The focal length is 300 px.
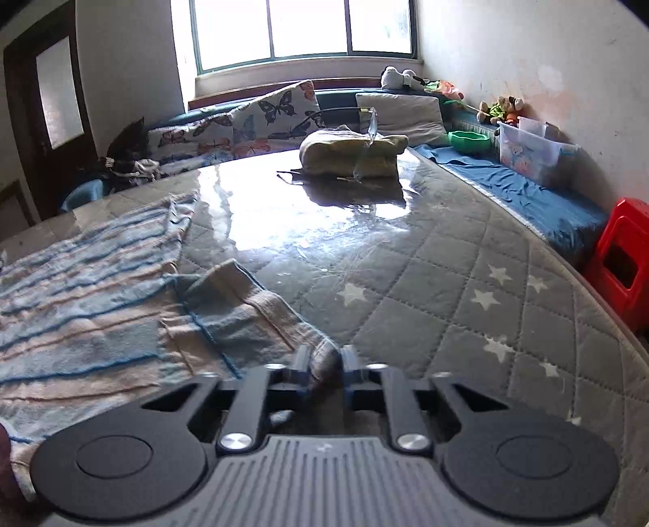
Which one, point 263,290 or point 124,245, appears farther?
point 124,245

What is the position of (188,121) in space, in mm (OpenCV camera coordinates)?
(-886, -1041, 1628)

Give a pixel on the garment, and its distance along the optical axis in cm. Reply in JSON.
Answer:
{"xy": [80, 307], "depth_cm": 22.3}

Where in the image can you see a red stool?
[621,259]

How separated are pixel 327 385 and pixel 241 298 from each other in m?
0.10

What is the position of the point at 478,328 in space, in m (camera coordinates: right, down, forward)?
(0.103, 0.032, 0.183)

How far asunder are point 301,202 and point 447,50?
100.83 inches

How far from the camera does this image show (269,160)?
0.52 m

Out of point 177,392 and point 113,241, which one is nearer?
point 177,392

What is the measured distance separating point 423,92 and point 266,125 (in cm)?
116.9

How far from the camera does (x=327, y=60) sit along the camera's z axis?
83.81 inches

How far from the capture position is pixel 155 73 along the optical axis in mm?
1454

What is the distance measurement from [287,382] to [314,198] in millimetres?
298

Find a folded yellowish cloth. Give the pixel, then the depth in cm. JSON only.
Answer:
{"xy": [352, 154], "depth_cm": 39.7}

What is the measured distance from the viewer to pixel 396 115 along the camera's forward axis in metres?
1.72

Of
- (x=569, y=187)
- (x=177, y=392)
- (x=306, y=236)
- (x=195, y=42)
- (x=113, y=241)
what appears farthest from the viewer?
(x=195, y=42)

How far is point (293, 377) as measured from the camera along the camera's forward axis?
4.02 inches

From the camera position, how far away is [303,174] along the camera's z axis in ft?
1.43

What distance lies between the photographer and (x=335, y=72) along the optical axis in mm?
2191

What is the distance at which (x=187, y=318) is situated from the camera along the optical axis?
19.7cm
